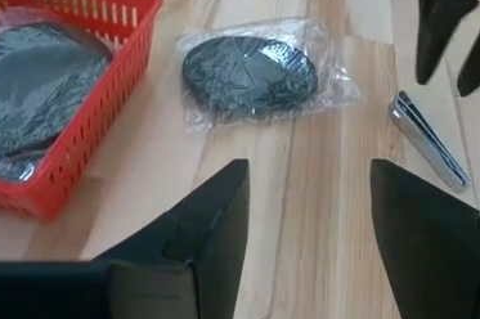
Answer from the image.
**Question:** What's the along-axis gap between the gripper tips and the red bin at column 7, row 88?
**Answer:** About 12.5 centimetres.

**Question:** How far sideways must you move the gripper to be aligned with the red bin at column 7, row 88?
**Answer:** 16.3 centimetres left.

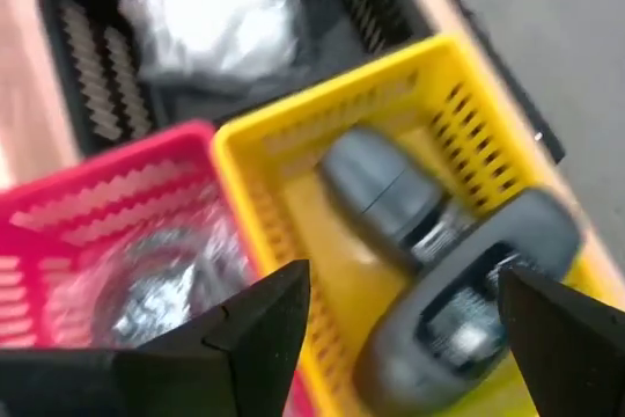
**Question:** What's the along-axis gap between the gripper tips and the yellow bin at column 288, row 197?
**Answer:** About 9.2 centimetres.

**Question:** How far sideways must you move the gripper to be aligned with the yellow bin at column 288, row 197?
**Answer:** 5.4 centimetres left.

